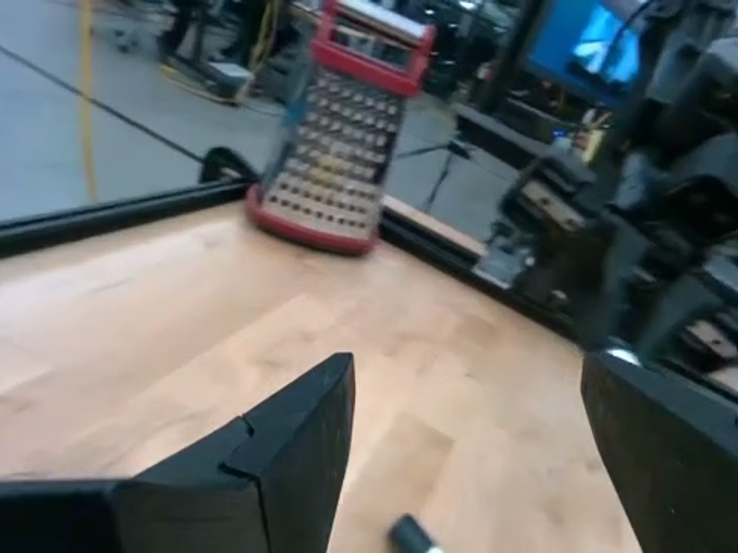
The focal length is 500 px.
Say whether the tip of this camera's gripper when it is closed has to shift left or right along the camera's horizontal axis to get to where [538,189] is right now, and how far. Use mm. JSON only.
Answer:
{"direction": "right", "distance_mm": 82}

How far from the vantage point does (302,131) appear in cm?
51.8

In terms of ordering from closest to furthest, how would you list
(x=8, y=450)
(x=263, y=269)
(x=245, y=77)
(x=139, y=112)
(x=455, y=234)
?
1. (x=8, y=450)
2. (x=263, y=269)
3. (x=455, y=234)
4. (x=139, y=112)
5. (x=245, y=77)

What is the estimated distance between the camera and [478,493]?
0.335 meters

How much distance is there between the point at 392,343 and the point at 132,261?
0.233 meters

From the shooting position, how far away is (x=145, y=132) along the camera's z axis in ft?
9.879

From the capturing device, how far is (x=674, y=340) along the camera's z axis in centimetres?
30.8

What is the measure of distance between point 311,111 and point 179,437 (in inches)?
13.29

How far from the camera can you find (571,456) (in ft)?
1.319

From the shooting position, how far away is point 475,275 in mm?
626

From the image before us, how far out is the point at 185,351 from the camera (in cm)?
36.7

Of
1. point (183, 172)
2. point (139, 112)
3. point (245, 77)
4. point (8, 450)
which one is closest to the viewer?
point (8, 450)

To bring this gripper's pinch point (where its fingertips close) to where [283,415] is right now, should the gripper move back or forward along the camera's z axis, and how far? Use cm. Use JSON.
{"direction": "back", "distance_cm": 3.1}

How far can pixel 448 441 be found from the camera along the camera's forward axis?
14.64 inches

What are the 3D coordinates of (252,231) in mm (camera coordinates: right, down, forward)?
(-125, -49, 561)

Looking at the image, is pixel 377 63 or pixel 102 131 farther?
pixel 102 131

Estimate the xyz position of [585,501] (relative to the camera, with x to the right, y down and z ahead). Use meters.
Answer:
(0.165, 0.172, 0.362)

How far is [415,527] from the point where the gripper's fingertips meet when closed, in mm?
208

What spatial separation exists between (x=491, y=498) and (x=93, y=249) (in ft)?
1.219

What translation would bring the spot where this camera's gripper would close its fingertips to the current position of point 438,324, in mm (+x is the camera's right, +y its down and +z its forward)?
(53, 31, 412)

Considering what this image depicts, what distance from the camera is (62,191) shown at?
2174 mm

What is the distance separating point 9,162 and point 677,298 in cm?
260.6

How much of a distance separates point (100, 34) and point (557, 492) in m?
5.305

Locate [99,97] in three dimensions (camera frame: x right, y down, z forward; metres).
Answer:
(-1.643, -1.098, 3.234)

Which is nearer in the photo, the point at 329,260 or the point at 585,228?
the point at 585,228

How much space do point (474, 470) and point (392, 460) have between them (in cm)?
6.3
